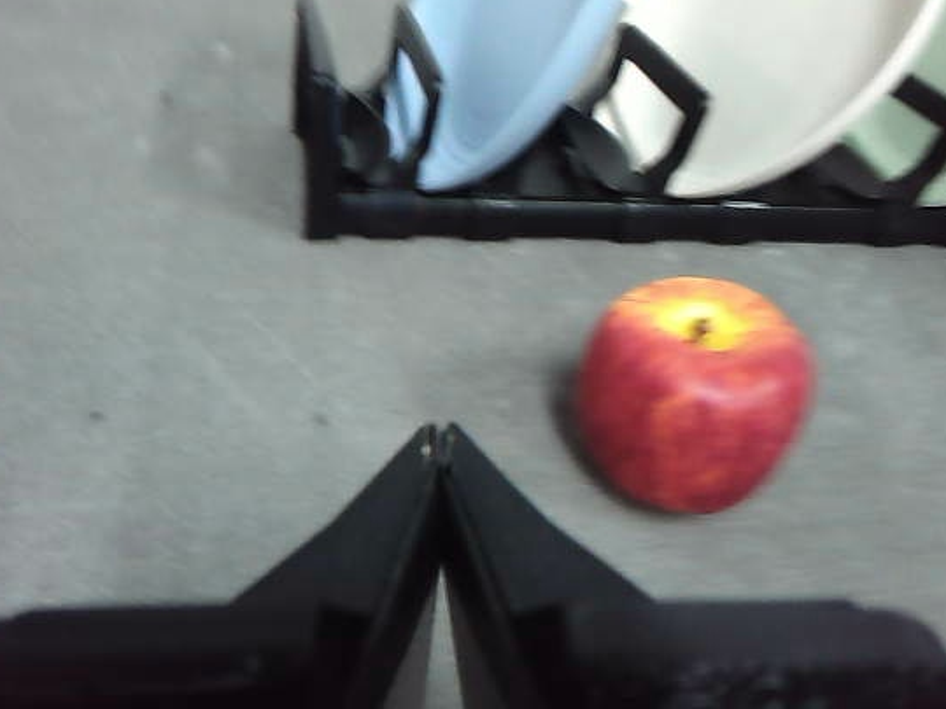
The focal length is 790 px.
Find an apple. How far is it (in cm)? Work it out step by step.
Pixel: (696, 380)
Edge pixels: (655, 505), (729, 282)
Span in the image = √((729 − 655)² + (505 − 282)²) = 235 px
Physical span ≈ 7.7 cm
Distance = focal length × physical span / span in the image = 790 × 7.7 / 235 = 25.9 cm
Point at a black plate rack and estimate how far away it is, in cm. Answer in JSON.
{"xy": [575, 188], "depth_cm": 43.2}
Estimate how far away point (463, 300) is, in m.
0.35
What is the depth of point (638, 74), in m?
0.48
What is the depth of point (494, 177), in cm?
39.1
